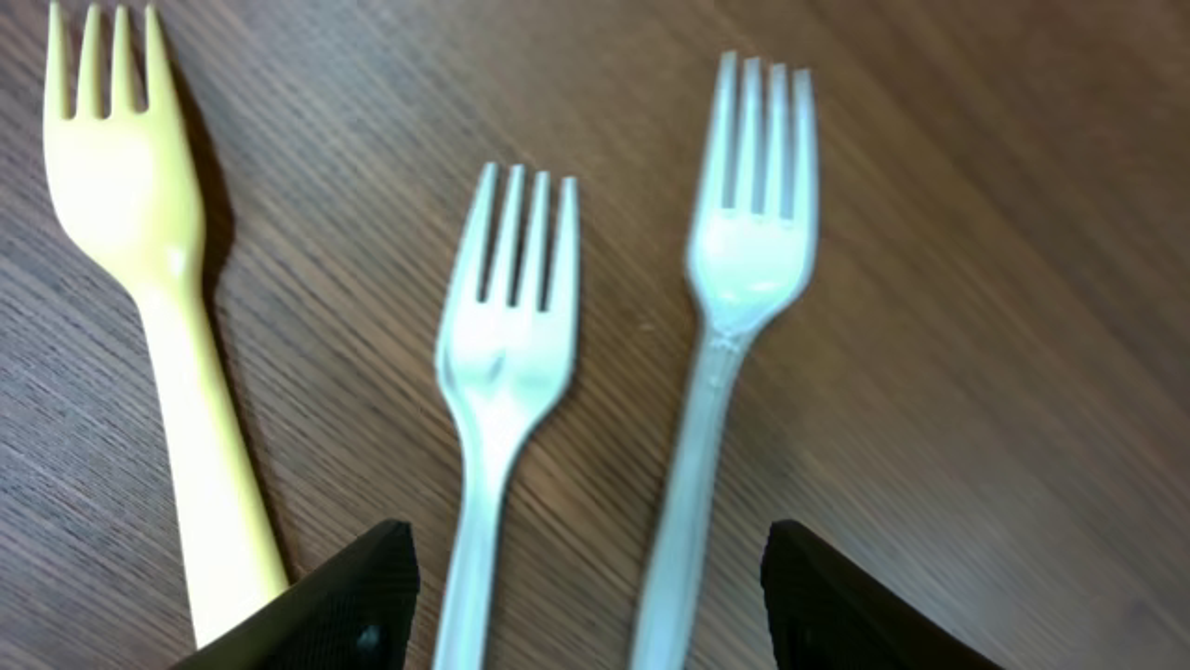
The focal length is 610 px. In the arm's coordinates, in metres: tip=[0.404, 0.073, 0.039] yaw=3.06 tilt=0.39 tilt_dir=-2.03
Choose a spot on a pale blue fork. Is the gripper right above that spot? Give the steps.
Pale blue fork: at (499, 375)
Where the gripper would land: (560, 455)
Error right in the picture ≈ -0.015 m
Error up in the picture ≈ 0.023 m
Picture right, in the arm's axes = (cos(yaw), sin(yaw)) = (cos(3.06), sin(3.06)) = (-0.997, 0.082)
Picture up, in the arm's axes = (-sin(yaw), cos(yaw)) = (-0.082, -0.997)
Move = error right · picture right + error up · picture up = -0.015 · (-0.997, 0.082) + 0.023 · (-0.082, -0.997) = (0.013, -0.024) m
New position = tip + move = (0.404, 0.073) + (0.013, -0.024) = (0.417, 0.049) m
Distance to move = √(0.013² + (-0.024)²) = 0.027 m
Lined up (within 0.02 m)? 0.027 ≥ 0.02, so no
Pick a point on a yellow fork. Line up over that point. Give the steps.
Yellow fork: at (158, 317)
Where the gripper would land: (560, 455)
Error right in the picture ≈ -0.084 m
Error up in the picture ≈ 0.034 m
Picture right, in the arm's axes = (cos(yaw), sin(yaw)) = (cos(3.06), sin(3.06)) = (-0.997, 0.082)
Picture up, in the arm's axes = (-sin(yaw), cos(yaw)) = (-0.082, -0.997)
Move = error right · picture right + error up · picture up = -0.084 · (-0.997, 0.082) + 0.034 · (-0.082, -0.997) = (0.081, -0.041) m
New position = tip + move = (0.404, 0.073) + (0.081, -0.041) = (0.485, 0.032) m
Distance to move = √(0.081² + (-0.041)²) = 0.091 m
Lined up before the move (within 0.02 m)? 0.091 ≥ 0.02, so no
